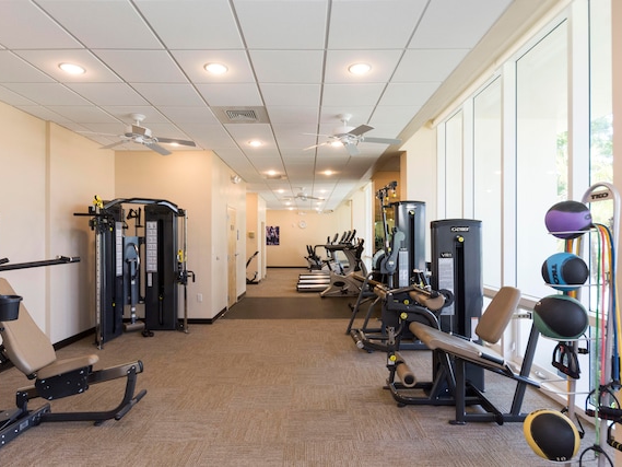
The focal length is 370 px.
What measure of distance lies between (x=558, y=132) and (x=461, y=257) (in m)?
1.41

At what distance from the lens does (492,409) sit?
2829 millimetres

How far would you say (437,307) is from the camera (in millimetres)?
3129

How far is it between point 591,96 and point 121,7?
11.4 ft

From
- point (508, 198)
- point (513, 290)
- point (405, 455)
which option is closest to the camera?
point (405, 455)

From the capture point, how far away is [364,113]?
14.4 feet

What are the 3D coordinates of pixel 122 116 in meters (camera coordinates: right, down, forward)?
(-2.26, -1.40, 4.42)

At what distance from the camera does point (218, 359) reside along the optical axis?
4.31 meters

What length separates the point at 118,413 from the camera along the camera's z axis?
110 inches

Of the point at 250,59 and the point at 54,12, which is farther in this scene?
the point at 250,59

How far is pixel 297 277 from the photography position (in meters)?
14.0

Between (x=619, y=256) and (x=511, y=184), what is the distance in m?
2.09

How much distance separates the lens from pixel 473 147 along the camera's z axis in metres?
5.03

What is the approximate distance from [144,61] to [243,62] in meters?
0.82

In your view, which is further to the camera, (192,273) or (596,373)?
(192,273)

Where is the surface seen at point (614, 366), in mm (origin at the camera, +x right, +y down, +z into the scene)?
(1481, 650, 1818)

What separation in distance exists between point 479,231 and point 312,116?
7.56 ft

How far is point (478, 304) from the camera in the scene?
364cm

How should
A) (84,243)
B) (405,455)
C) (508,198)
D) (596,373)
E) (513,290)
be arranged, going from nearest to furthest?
1. (596,373)
2. (405,455)
3. (513,290)
4. (508,198)
5. (84,243)

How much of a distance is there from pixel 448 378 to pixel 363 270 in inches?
162

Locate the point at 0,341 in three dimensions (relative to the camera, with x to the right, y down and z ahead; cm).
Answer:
(-308, 107, 363)

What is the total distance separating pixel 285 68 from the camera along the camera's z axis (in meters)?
3.24

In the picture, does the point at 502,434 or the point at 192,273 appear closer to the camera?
the point at 502,434
